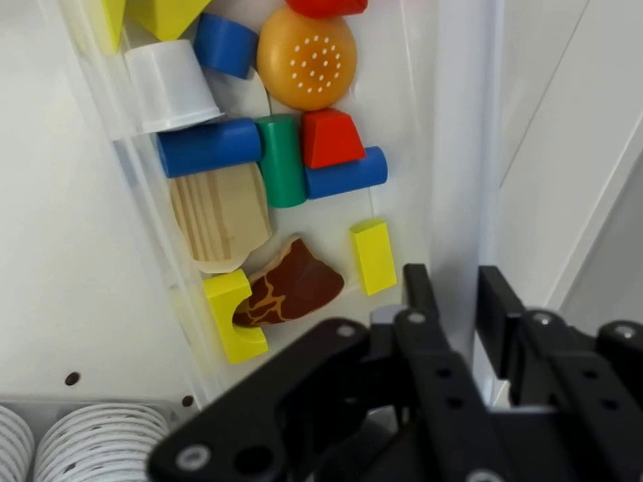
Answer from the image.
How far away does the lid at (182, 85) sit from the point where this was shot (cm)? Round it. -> ~29 centimeters
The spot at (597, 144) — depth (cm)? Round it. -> ~38 centimeters
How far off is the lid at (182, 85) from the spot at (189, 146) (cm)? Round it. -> ~4 centimeters
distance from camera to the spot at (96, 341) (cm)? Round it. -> ~37 centimeters
